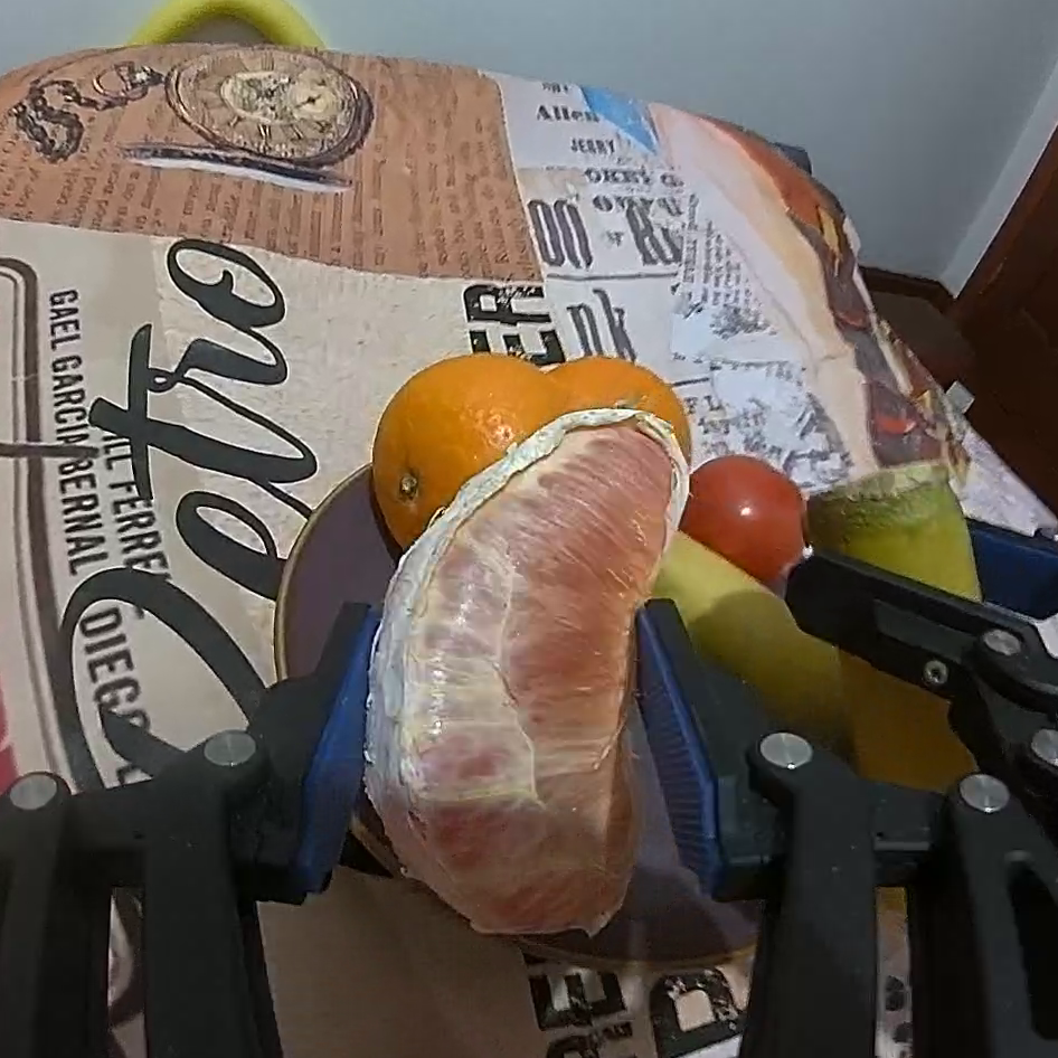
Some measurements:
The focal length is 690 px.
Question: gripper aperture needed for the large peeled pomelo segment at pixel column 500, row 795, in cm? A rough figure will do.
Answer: about 4 cm

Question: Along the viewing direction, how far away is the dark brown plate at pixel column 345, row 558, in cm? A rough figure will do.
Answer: about 19 cm

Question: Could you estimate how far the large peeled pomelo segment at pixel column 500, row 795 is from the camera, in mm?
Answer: about 88 mm

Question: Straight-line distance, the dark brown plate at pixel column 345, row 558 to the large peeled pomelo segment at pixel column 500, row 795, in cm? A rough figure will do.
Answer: about 11 cm

